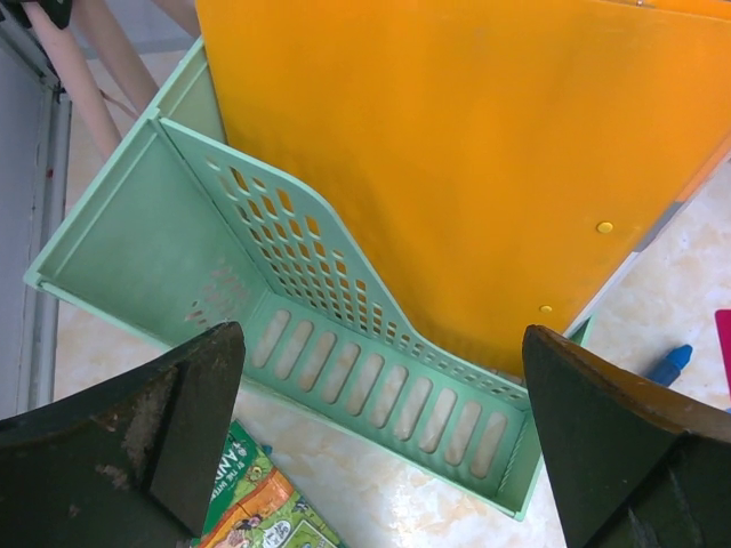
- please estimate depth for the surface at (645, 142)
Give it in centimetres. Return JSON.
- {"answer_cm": 21.5}
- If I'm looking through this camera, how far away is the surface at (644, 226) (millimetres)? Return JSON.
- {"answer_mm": 257}
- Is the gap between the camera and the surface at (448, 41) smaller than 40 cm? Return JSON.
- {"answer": true}
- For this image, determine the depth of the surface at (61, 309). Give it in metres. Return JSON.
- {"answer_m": 0.468}
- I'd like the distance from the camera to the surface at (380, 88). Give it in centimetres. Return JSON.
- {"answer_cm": 22.0}
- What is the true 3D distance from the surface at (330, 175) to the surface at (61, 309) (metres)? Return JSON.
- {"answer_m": 0.340}
